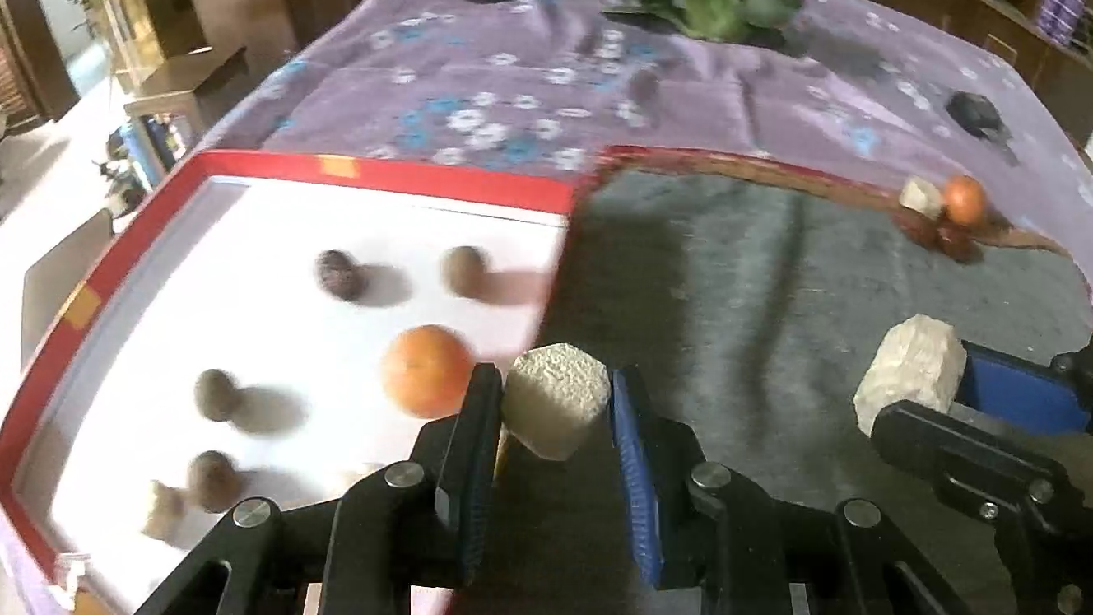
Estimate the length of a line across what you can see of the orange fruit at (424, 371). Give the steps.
Actual span ≈ 3.3 cm
Opposite edges: (411, 414), (439, 326)
Apparent span = √((439 - 411)² + (414 - 326)²) = 92 px
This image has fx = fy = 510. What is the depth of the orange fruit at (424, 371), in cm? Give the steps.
Depth = focal length × actual span / apparent span = 510 × 3.3 / 92 = 18.3 cm
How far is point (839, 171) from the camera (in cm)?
28.6
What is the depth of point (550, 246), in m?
0.242
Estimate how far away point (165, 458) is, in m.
0.163
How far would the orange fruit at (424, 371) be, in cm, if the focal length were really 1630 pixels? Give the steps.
Depth = focal length × actual span / apparent span = 1630 × 3.3 / 92 = 58.5 cm
